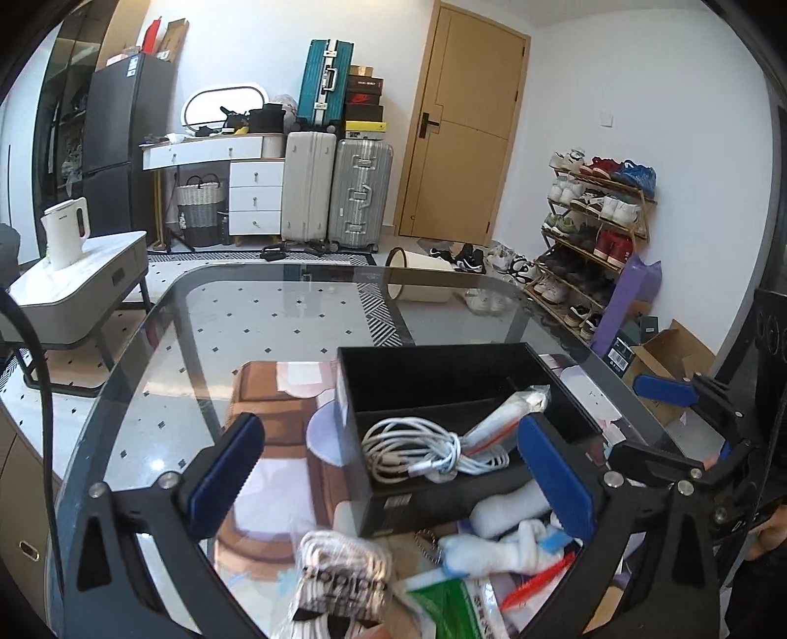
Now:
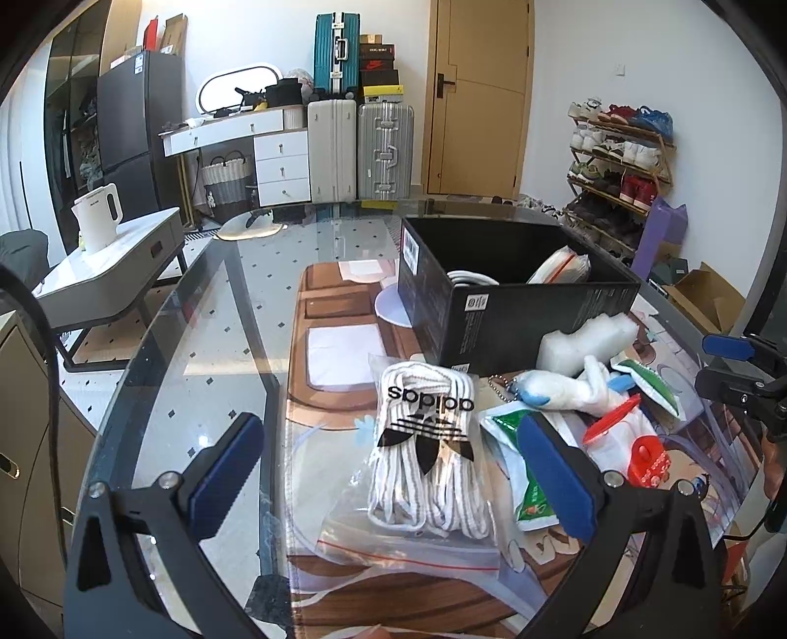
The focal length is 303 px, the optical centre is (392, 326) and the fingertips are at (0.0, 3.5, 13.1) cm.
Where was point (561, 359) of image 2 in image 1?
[492, 529]
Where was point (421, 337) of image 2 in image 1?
[350, 481]
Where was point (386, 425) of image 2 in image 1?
[300, 604]
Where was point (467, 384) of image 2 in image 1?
[383, 563]
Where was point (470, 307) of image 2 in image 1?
[391, 505]
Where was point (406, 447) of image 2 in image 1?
[319, 622]
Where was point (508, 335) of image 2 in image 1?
[439, 500]
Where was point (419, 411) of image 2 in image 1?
[333, 590]
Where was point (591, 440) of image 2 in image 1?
[510, 608]
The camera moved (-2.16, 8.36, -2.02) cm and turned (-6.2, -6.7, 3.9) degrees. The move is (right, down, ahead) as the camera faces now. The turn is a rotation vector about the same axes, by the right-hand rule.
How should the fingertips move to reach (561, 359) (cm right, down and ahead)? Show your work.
In image 1: (492, 529)
Lens distortion: too large to triangulate
Depth ~ 17.6 cm
Right of the camera ~ 11.2 cm
Down from the camera ~ 2.1 cm
Offset = (right, down, depth) - fingertips = (11.2, 2.1, 17.6) - (0.0, 3.5, 13.1) = (11.2, -1.4, 4.5) cm
Between the fingers? no
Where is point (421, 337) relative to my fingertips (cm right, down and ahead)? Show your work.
In image 1: (350, 481)
Lens distortion: too large to triangulate
Depth ~ 22.0 cm
Right of the camera = (x - centre x) * depth / focal length = (421 - 392) * 22.0 / 303 = 2.1 cm
Down from the camera = (y - centre y) * depth / focal length = (337 - 326) * 22.0 / 303 = 0.8 cm
Offset = (right, down, depth) - fingertips = (2.1, 0.8, 22.0) - (0.0, 3.5, 13.1) = (2.1, -2.7, 8.9) cm
Between the fingers? no
